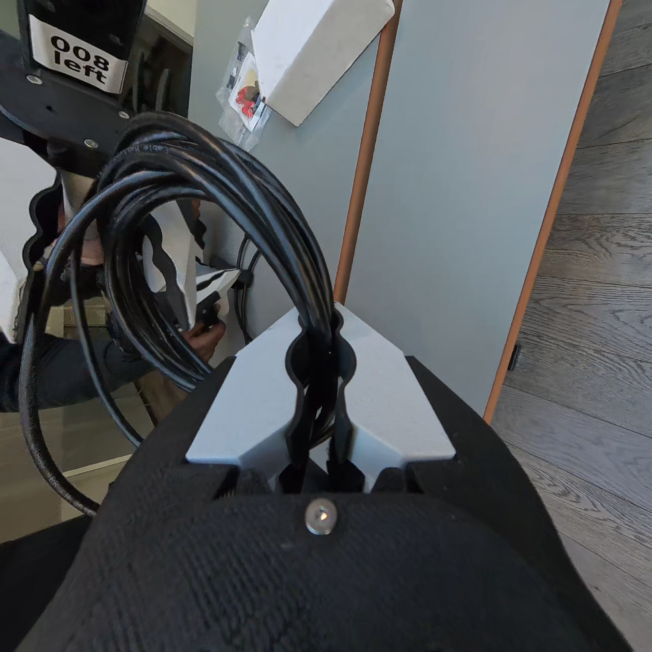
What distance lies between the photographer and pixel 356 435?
2.74 inches

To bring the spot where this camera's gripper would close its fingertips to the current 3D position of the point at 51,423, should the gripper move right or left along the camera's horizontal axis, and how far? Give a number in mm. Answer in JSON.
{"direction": "left", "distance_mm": 2884}

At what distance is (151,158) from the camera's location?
10.1 centimetres

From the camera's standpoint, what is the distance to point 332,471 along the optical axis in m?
0.312

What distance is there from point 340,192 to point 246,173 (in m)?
0.249

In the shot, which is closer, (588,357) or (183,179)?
(183,179)

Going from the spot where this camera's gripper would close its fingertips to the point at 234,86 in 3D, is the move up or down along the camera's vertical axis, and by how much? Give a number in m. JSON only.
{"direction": "up", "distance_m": 0.406}

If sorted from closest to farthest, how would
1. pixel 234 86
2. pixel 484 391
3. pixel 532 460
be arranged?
pixel 484 391 < pixel 234 86 < pixel 532 460

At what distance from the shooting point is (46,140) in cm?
14.5

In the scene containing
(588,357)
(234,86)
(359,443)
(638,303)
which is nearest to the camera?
(359,443)

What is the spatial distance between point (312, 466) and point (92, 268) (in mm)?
300

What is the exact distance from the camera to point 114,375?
41.0 cm

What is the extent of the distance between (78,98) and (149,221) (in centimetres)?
8.1

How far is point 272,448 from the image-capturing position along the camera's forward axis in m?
0.067

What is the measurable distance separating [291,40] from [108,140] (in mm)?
246

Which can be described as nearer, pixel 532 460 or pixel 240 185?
pixel 240 185

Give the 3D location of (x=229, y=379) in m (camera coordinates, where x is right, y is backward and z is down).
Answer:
(-0.030, -0.086, 0.017)

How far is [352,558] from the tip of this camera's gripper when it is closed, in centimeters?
12.0

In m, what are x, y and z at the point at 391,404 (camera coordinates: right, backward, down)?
(0.018, -0.077, 0.022)

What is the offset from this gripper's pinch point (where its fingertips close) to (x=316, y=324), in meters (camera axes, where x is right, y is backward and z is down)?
(-0.002, 0.050, 0.013)

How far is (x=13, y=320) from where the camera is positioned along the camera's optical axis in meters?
0.113

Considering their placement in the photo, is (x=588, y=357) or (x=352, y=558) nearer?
(x=352, y=558)

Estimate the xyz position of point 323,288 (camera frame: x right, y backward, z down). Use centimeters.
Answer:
(-0.1, -10.2, -1.4)

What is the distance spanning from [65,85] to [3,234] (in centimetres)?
11.3

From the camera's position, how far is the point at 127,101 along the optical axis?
8.555 feet

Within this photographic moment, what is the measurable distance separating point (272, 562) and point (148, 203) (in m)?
0.137

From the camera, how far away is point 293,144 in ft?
1.217
